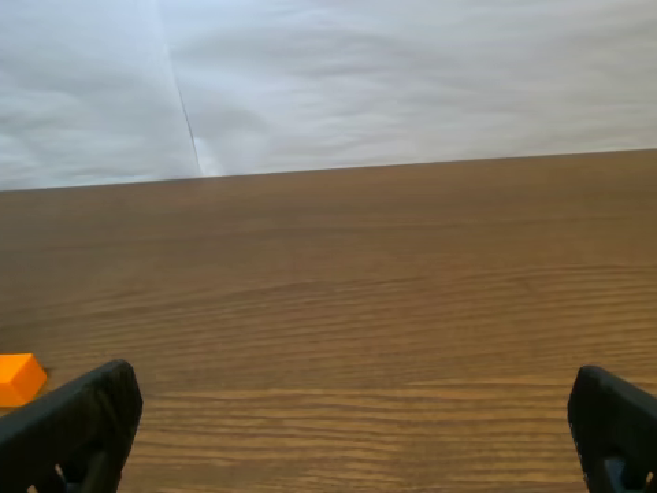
Determine how far the end effector tips are from the orange cube.
A: 65.2 centimetres
B: 32.1 centimetres
B
